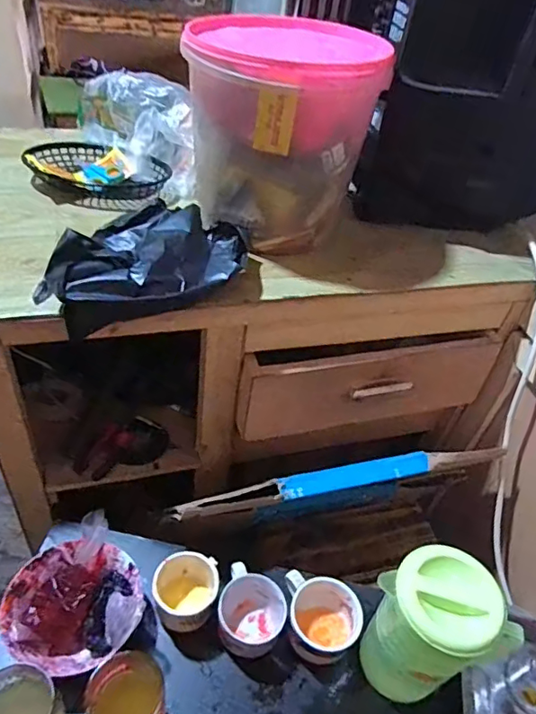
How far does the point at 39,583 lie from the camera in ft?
2.162

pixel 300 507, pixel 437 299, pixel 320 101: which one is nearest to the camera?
pixel 320 101

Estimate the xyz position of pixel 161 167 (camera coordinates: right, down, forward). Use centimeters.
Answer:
(-16.9, -30.1, 87.2)

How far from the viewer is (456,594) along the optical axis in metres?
0.535

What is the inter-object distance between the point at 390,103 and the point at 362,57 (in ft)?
0.275

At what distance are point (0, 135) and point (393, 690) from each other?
105.6 centimetres

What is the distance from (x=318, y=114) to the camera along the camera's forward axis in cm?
63.6

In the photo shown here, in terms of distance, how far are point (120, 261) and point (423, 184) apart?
1.529ft

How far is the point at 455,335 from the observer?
2.756ft

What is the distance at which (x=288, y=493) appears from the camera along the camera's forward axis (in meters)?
0.728

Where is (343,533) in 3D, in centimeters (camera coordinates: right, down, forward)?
(13.2, 31.0, 93.5)

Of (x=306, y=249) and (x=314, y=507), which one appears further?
(x=314, y=507)

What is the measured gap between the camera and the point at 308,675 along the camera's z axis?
0.654 meters

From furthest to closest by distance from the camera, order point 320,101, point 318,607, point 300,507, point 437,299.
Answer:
1. point 300,507
2. point 437,299
3. point 318,607
4. point 320,101

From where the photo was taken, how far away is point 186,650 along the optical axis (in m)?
0.651

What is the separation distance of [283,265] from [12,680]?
0.588 m

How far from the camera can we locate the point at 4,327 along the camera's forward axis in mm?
616

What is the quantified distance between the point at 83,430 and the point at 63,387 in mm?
88

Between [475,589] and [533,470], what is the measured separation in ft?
1.323

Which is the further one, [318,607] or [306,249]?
[306,249]

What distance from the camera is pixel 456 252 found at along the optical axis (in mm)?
825

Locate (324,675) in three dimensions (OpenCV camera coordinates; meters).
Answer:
(0.070, 0.397, 0.658)
